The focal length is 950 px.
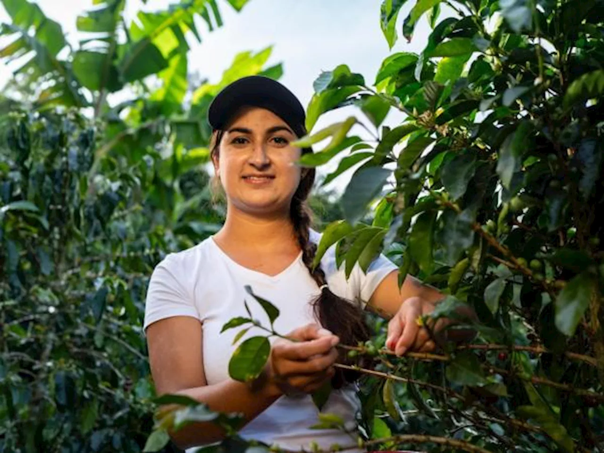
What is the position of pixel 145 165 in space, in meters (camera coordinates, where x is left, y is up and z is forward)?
(0.60, 0.23, 3.62)

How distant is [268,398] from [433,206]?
28 cm

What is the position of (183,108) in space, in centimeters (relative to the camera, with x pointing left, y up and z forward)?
(84, 83, 669)

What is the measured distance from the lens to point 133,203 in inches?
162

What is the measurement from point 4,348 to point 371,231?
235cm

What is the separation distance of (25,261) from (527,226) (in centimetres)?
270

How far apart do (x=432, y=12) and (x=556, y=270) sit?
42 cm

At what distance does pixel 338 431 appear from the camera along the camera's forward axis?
50.5 inches

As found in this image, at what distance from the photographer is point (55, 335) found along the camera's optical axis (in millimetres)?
3182

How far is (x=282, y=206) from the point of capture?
142 centimetres

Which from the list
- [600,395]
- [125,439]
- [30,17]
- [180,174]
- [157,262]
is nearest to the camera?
[600,395]

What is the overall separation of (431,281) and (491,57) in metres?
0.32

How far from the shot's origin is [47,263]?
320 centimetres

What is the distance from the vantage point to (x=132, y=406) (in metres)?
2.99

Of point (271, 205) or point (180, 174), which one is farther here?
point (180, 174)

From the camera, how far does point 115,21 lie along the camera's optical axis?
522 cm

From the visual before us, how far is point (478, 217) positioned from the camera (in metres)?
1.24

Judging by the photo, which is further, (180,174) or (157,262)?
(180,174)

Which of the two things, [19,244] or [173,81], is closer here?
[19,244]

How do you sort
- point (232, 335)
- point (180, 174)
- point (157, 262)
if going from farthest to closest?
point (180, 174)
point (157, 262)
point (232, 335)

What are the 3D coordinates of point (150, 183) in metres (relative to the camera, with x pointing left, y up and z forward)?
(0.60, 0.17, 3.75)

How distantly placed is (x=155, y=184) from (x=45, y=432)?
1895 millimetres

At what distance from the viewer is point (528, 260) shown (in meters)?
1.11
